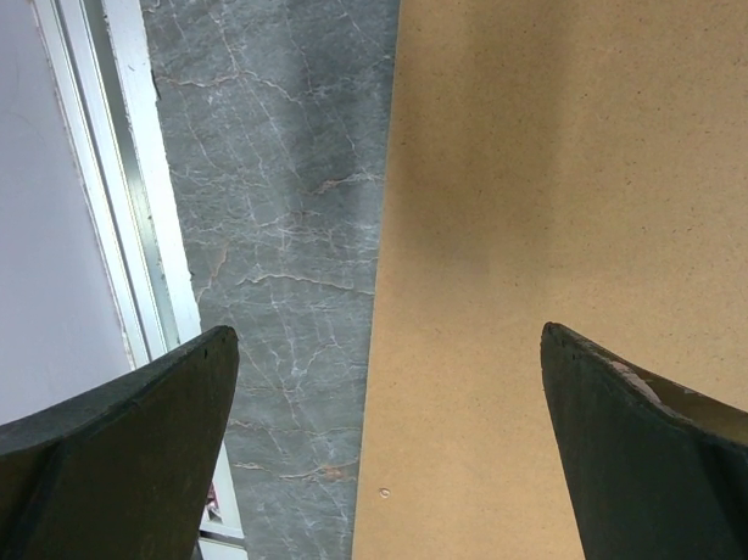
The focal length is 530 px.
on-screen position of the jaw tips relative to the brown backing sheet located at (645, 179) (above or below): below
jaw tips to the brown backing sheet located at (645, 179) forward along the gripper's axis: 36 millimetres
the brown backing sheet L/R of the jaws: right
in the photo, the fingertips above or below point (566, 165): below
